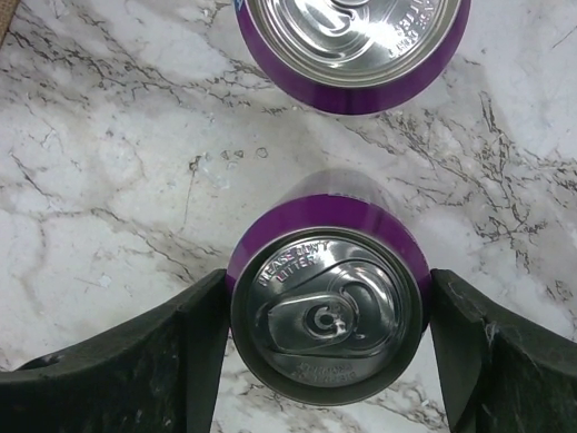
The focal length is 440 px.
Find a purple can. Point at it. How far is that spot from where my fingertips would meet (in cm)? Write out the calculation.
Where the fingertips would meet: at (331, 276), depth ~ 14.9 cm
Purple can: at (352, 31), depth ~ 10.7 cm
Ahead = object depth - fingertip depth = 10.7 - 14.9 = -4.2 cm
Right of the fingertips ~ 0.7 cm
Down from the fingertips ~ -6.5 cm
Straight-line distance = sqrt(ahead**2 + right**2 + down**2) = sqrt((-4.2)**2 + 0.7**2 + (-6.5)**2) = 7.8 cm
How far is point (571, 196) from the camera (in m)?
0.230
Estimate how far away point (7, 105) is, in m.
0.221
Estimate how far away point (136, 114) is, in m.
0.222
